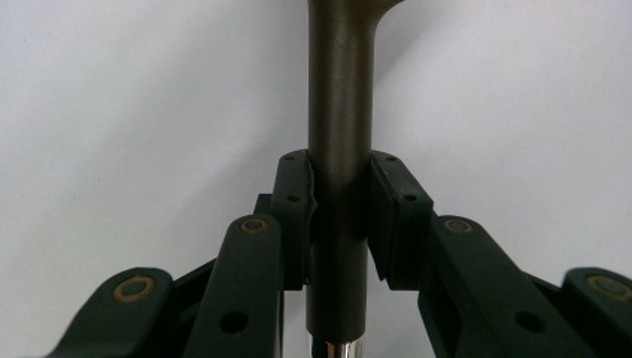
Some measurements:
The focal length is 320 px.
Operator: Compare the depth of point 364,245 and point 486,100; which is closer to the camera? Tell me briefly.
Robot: Point 364,245 is closer to the camera.
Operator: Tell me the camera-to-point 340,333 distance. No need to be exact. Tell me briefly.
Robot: That's 9 cm.
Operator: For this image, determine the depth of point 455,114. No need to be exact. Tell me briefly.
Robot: Point 455,114 sits about 13 cm away.
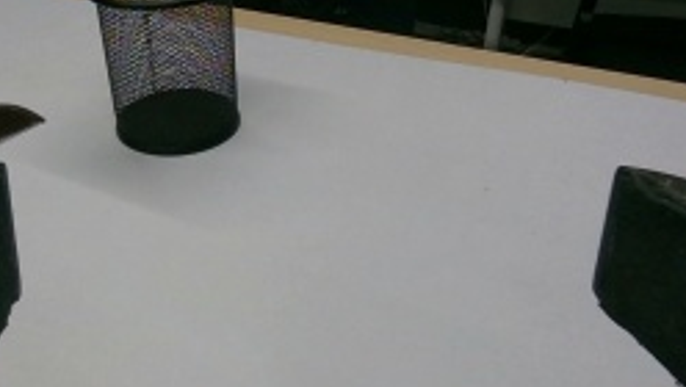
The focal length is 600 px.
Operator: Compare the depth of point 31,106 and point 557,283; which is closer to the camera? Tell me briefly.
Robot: Point 557,283 is closer to the camera.
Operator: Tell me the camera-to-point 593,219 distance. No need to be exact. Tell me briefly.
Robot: That's 33 cm.
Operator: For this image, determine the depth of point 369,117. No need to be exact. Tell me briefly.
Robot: Point 369,117 sits about 41 cm away.
